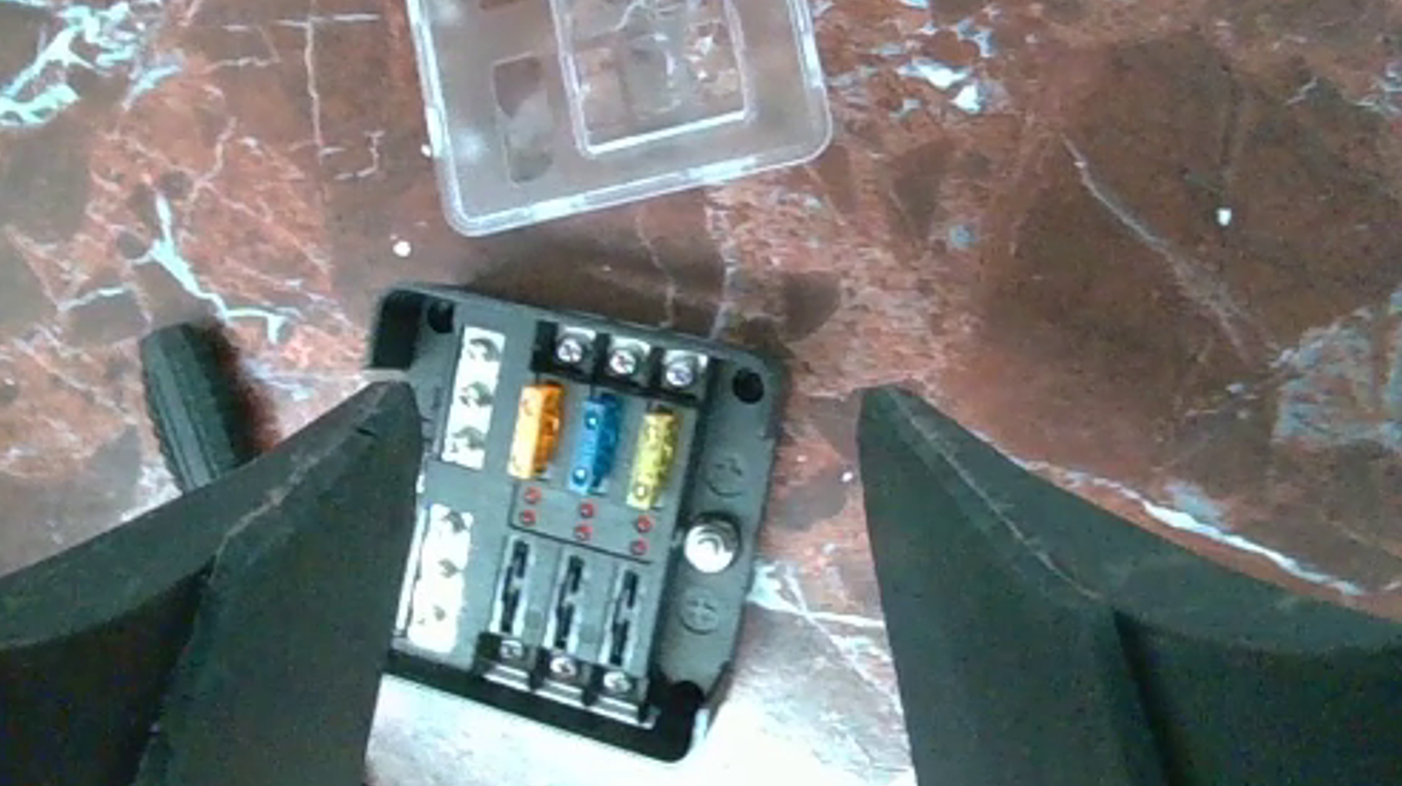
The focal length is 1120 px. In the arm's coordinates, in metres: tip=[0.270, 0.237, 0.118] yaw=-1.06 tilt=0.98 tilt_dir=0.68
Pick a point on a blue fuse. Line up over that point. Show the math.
Blue fuse: at (596, 442)
Spot straight below the gripper: (729, 387)
Error right in the image ≈ -0.024 m
Error up in the image ≈ -0.010 m
Image right, in the arm's axes = (cos(yaw), sin(yaw)) = (cos(-1.06), sin(-1.06)) = (0.489, -0.872)
Image up, in the arm's axes = (-sin(yaw), cos(yaw)) = (0.872, 0.489)
Move = error right * image right + error up * image up = -0.024 * (0.489, -0.872) + (-0.010) * (0.872, 0.489) = (-0.020, 0.016) m
New position = tip + move = (0.270, 0.237) + (-0.020, 0.016) = (0.250, 0.253) m
Length of the move = sqrt((-0.020)^2 + 0.016^2) = 0.026 m
Lined up before the move (within 0.02 m)? 0.026 >= 0.02, so no
